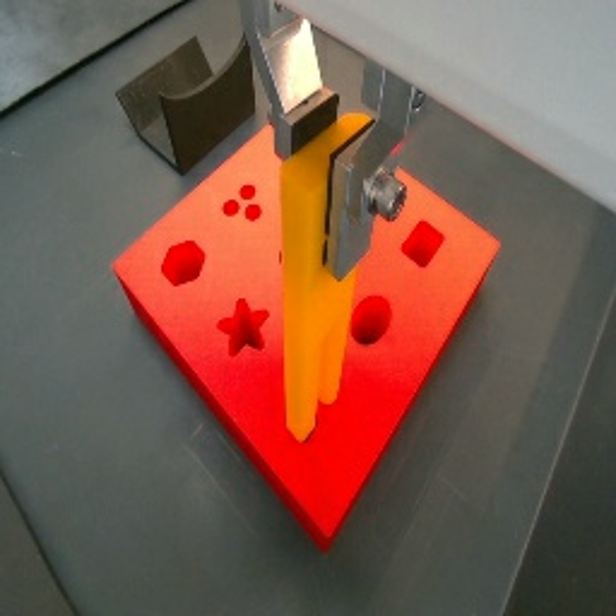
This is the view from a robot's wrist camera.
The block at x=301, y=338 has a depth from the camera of 16.8 centimeters.
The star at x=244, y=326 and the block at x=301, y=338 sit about 14.2 centimeters from each other.
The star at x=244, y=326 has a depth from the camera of 30.2 centimeters.
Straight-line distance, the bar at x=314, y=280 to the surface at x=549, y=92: 9.4 centimeters.
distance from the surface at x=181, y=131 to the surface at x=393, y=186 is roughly 34.1 centimeters
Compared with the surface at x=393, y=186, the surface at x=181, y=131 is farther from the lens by 28.4 centimeters.
